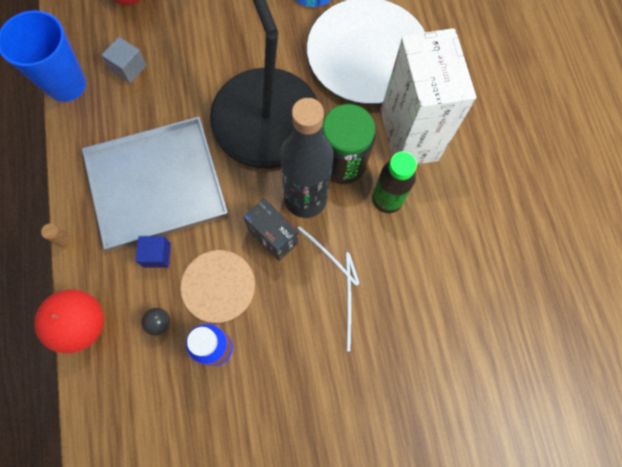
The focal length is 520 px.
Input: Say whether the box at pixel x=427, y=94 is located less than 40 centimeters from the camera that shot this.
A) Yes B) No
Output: B
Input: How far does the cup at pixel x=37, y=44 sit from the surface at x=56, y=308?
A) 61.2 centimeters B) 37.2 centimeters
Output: B
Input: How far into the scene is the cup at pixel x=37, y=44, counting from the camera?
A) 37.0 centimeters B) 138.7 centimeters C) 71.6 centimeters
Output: C
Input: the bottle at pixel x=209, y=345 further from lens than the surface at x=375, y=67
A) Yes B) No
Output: B
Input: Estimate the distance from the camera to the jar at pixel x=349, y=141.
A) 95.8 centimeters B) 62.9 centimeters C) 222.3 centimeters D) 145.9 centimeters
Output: B
